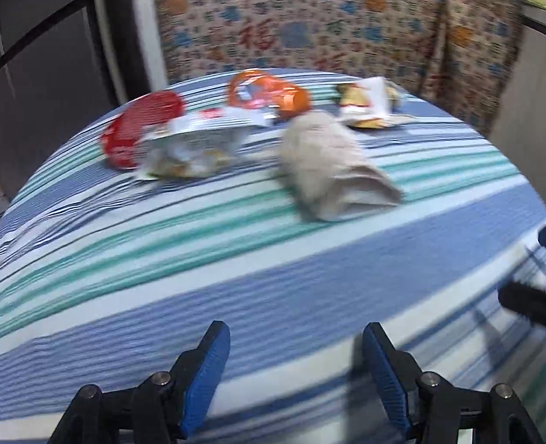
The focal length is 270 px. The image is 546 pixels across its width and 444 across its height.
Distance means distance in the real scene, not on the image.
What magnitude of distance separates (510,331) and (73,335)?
272 mm

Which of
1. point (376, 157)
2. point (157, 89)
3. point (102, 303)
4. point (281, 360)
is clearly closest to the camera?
point (281, 360)

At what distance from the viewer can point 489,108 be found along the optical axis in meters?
0.582

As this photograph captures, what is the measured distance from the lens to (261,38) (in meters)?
0.706

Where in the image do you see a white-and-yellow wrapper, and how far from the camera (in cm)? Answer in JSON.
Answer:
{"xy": [370, 105], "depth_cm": 26.9}

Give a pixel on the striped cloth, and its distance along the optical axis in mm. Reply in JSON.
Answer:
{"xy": [256, 283], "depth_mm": 139}

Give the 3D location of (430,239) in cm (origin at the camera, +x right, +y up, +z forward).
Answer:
(10.5, -0.9, 15.4)

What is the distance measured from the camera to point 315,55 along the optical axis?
2.506 ft

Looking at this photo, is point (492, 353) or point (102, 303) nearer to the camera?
point (492, 353)

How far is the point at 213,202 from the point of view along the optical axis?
18.6 cm

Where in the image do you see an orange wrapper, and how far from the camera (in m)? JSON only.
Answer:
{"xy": [268, 93], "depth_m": 0.249}

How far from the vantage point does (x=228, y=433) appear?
0.087 metres

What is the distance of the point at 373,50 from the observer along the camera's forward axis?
74.1 cm

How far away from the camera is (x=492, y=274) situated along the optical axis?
13.1 cm

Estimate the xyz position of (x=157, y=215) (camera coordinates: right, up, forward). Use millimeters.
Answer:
(-84, 7, 181)

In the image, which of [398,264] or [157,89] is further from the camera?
[157,89]

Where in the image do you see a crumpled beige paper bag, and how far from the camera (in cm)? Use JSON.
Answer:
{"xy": [335, 168], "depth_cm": 14.4}

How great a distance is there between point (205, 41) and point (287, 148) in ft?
2.536

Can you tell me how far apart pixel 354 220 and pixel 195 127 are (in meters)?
0.124

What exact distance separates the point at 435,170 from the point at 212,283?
0.689ft

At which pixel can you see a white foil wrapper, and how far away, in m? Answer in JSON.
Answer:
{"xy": [196, 144], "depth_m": 0.184}

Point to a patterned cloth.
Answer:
(321, 19)

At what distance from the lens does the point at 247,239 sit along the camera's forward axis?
0.160 m
